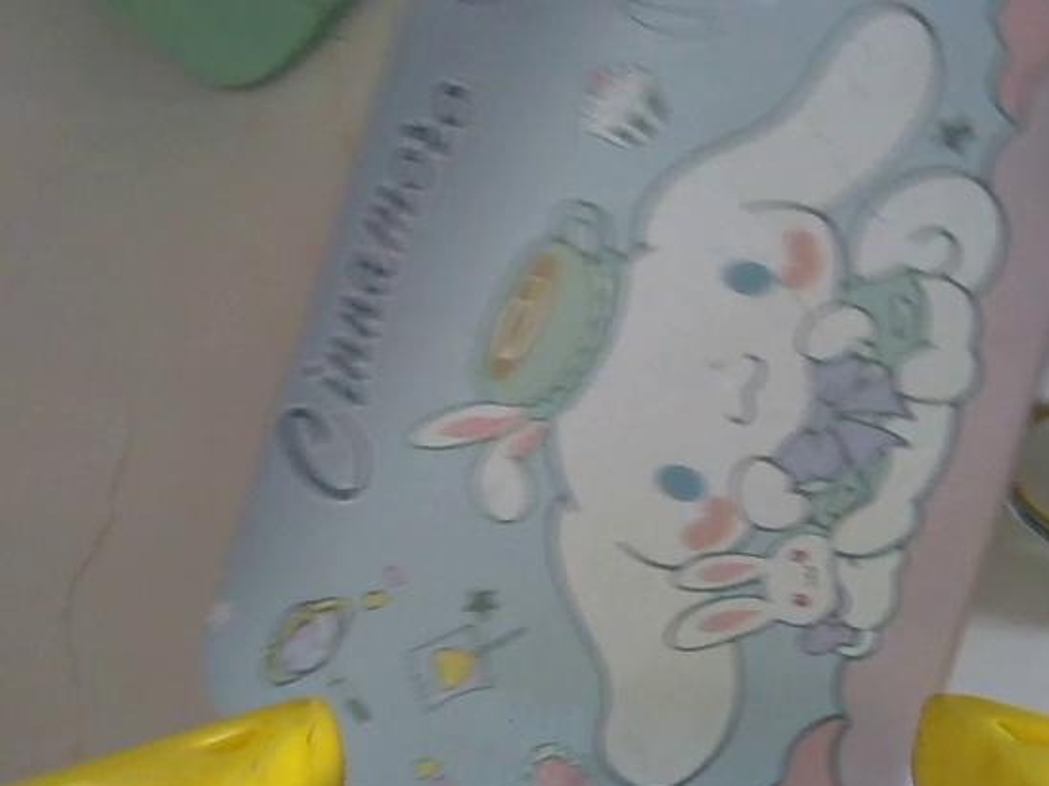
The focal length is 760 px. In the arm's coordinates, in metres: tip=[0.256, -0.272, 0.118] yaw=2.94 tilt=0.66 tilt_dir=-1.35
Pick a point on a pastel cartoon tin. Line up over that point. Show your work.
Pastel cartoon tin: pixel (632, 383)
Where the gripper would land: (678, 701)
Offset right in the picture ≈ -0.013 m
Offset up in the picture ≈ 0.058 m
Picture right, in the arm's axes = (cos(yaw), sin(yaw)) = (cos(2.94), sin(2.94)) = (-0.980, 0.200)
Picture up, in the arm's axes = (-sin(yaw), cos(yaw)) = (-0.200, -0.980)
Move = offset right × picture right + offset up × picture up = -0.013 × (-0.980, 0.200) + 0.058 × (-0.200, -0.980) = (0.001, -0.059) m
Goal = tip + move = (0.256, -0.272) + (0.001, -0.059) = (0.257, -0.331) m
Length of the move = √(0.001² + (-0.059)²) = 0.059 m
Lined up before the move (within 0.02 m)? 0.059 ≥ 0.02, so no
